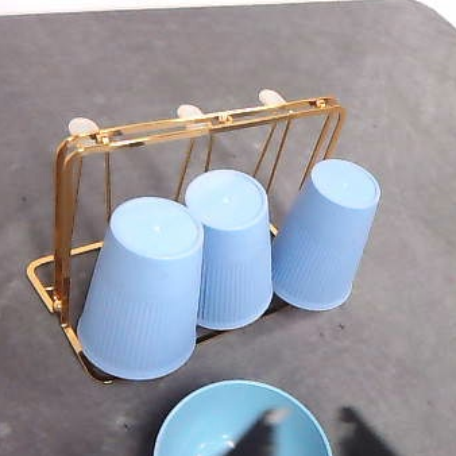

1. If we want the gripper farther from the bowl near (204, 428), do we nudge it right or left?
right
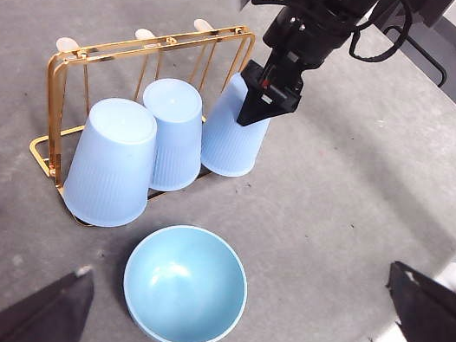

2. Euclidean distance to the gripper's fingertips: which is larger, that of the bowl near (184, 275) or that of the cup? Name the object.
bowl
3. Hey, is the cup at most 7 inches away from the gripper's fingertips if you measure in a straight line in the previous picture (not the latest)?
Nope
